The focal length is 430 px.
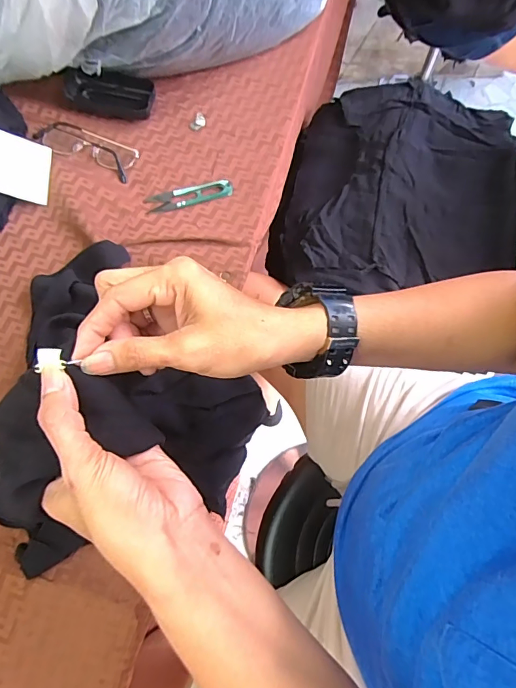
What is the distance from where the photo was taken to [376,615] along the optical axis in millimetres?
365

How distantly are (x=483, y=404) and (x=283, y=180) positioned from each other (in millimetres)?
357

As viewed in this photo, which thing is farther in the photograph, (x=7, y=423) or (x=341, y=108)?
(x=341, y=108)

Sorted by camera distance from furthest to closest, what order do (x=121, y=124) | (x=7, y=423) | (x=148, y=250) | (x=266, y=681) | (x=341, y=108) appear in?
(x=341, y=108) → (x=121, y=124) → (x=148, y=250) → (x=7, y=423) → (x=266, y=681)

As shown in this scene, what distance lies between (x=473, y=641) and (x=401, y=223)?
1.600 ft

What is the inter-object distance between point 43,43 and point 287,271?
370 millimetres

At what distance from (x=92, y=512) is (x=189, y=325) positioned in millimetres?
113

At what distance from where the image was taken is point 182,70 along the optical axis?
1.793 feet

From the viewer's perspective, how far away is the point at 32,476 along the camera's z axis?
24.3 cm

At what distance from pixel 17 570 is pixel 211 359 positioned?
0.276 meters

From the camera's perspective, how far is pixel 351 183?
61.7 cm

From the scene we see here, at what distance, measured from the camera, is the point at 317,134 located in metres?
0.674

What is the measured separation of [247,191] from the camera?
0.510 m

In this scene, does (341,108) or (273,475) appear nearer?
(341,108)

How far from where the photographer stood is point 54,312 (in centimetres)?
43.7

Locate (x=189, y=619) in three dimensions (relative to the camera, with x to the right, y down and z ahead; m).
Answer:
(-0.035, 0.141, 0.219)

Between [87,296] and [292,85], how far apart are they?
39.2 cm

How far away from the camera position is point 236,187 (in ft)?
1.679

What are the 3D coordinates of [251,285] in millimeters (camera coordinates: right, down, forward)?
(-9, -82, 601)

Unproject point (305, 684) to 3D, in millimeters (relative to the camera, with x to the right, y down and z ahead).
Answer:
(26, 188, 236)

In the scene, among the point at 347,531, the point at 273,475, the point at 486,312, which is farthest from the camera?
the point at 273,475

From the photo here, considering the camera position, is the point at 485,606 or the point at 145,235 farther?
the point at 145,235

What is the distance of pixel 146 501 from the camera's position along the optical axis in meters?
0.227
